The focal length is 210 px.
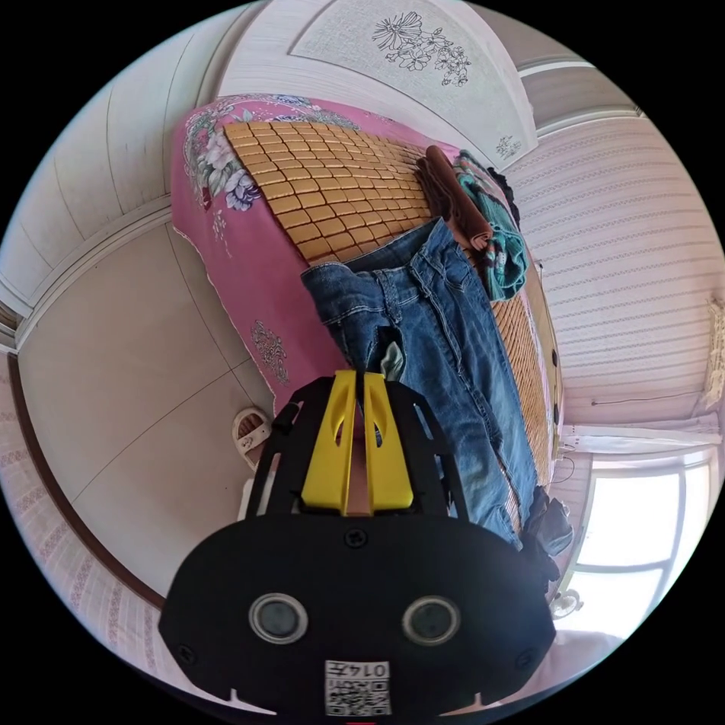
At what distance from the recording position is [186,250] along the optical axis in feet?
1.733

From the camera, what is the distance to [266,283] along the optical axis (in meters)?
0.240

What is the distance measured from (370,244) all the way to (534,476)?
3.740 ft

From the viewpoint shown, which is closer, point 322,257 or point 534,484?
point 322,257

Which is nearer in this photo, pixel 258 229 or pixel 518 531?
pixel 258 229

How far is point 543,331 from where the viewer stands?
106.9cm

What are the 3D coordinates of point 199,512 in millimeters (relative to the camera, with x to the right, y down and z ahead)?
(-512, 461, 452)

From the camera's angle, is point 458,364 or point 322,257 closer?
point 322,257

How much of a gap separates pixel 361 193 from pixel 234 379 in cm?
60.1

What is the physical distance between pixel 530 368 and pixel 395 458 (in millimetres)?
935

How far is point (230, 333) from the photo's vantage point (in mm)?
606

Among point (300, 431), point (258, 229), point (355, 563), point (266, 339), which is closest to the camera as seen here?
point (355, 563)

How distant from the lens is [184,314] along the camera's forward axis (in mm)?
527

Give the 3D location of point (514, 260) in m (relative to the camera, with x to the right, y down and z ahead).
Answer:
(0.365, -0.251, 0.407)

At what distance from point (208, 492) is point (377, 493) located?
0.734 m

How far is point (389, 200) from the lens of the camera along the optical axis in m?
0.321

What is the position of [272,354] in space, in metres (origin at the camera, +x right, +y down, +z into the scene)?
(-0.145, -0.013, 0.327)

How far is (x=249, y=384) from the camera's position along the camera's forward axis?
2.048 ft

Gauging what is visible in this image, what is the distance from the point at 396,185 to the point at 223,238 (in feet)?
1.084

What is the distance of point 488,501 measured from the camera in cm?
37.0

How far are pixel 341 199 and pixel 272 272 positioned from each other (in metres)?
0.151

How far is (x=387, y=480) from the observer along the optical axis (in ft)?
0.213

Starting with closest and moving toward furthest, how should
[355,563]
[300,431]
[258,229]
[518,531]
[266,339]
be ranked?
1. [355,563]
2. [300,431]
3. [258,229]
4. [266,339]
5. [518,531]
